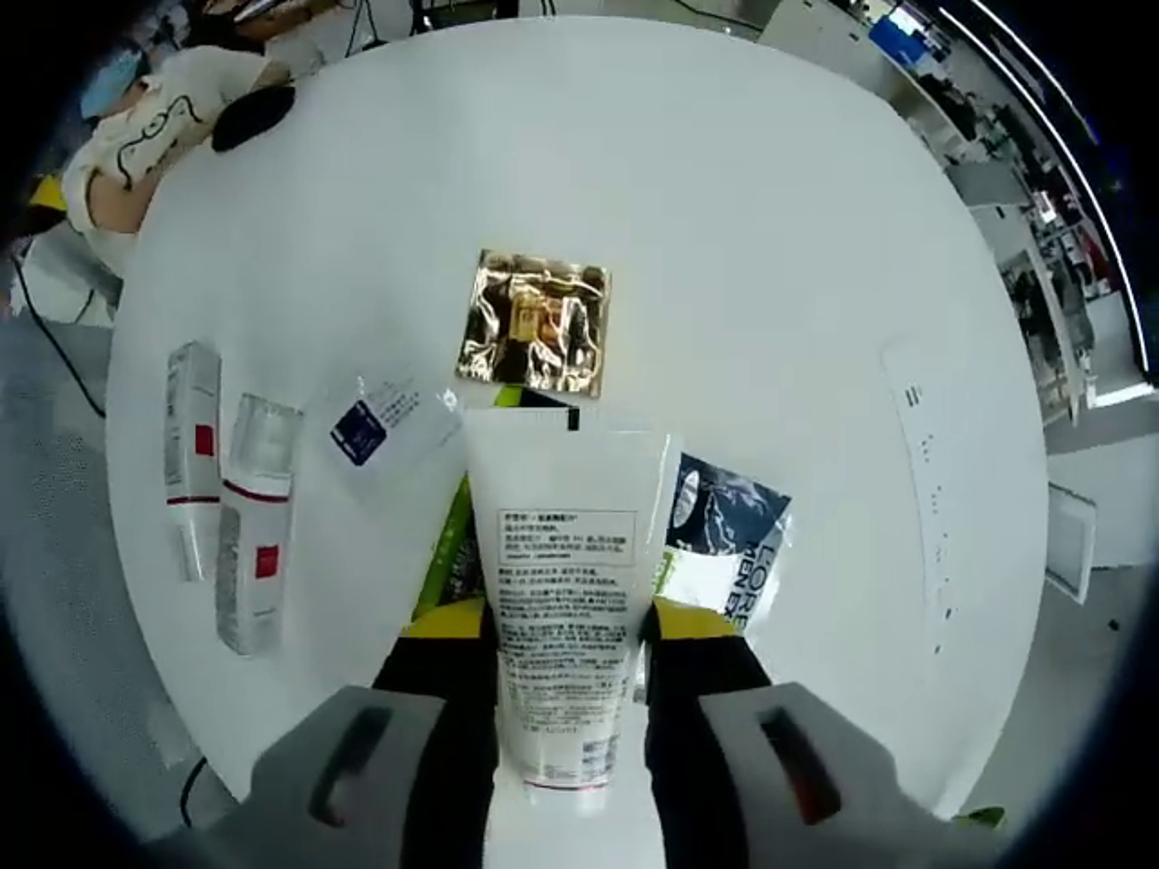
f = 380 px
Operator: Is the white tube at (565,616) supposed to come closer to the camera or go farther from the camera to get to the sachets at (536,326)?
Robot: Farther
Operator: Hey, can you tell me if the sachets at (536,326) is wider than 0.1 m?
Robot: No
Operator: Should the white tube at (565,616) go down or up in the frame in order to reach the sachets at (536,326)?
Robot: Up
